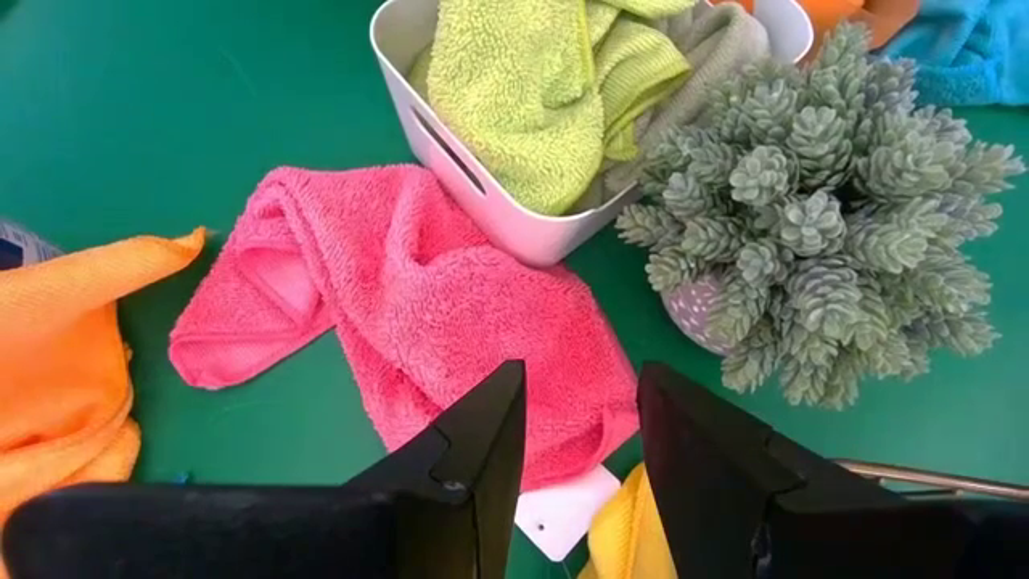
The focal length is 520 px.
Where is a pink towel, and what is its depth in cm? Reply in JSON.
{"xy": [420, 306], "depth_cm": 23.5}
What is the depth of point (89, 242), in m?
0.271
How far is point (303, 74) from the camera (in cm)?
31.3
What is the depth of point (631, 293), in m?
0.298
